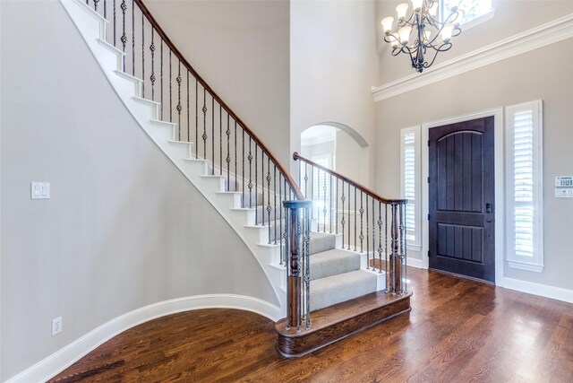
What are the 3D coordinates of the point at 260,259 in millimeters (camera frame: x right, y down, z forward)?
(-264, 705, 2822)

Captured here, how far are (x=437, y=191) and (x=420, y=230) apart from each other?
2.33 ft

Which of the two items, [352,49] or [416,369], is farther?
[352,49]

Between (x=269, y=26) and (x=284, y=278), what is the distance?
3.49 meters

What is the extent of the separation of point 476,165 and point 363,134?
1859 millimetres

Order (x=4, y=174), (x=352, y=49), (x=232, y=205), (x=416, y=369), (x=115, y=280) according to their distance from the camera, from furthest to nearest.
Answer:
1. (x=352, y=49)
2. (x=232, y=205)
3. (x=115, y=280)
4. (x=416, y=369)
5. (x=4, y=174)

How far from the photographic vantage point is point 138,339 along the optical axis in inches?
93.3

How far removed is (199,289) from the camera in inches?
119

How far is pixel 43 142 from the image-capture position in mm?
1837

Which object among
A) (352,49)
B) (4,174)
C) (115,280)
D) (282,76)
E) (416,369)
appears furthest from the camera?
(352,49)

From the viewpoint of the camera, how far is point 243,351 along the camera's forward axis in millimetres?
2193

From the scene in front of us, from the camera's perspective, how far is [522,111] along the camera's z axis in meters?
3.46

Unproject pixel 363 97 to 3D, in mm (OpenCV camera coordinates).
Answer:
(1428, -1733, 5023)

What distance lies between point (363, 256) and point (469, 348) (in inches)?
50.0

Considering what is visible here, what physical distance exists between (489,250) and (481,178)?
3.31ft

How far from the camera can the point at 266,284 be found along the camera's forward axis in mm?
2824

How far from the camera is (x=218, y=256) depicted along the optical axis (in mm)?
3045

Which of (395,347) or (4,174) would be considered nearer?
(4,174)

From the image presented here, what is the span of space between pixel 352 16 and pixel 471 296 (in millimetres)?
4679

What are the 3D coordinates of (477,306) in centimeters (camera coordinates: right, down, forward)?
(211, 127, 301)

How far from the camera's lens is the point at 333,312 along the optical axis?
249 cm

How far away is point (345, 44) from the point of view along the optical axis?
4.62 m
